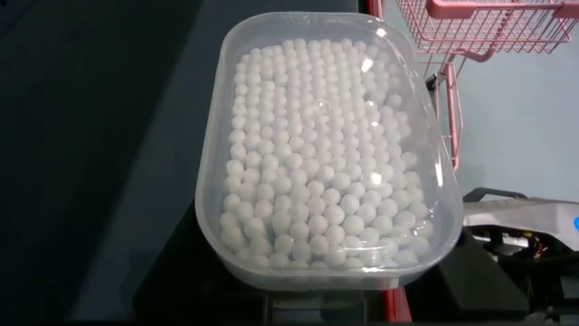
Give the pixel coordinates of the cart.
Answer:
(470,9)

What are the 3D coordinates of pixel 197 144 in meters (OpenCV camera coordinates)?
(-0.058, -0.015, 0.187)

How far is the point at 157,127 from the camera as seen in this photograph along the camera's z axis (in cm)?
19.3

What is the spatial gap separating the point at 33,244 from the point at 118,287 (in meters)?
0.058

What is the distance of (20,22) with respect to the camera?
0.240 metres

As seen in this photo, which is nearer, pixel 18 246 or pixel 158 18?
pixel 18 246

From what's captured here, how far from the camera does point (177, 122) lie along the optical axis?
19.5 cm

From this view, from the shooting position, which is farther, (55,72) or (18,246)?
(55,72)

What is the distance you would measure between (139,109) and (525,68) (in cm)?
171.9

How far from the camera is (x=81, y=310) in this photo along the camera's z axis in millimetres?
147

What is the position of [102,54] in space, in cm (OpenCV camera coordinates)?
(-14.1, -8.6, 22.4)

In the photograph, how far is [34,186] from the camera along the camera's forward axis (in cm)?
17.8

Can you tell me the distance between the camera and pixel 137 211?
16.8 cm

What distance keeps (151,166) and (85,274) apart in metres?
0.067

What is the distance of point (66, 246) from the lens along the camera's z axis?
0.530 ft

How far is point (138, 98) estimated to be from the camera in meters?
0.204

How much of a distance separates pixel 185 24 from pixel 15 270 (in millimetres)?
195
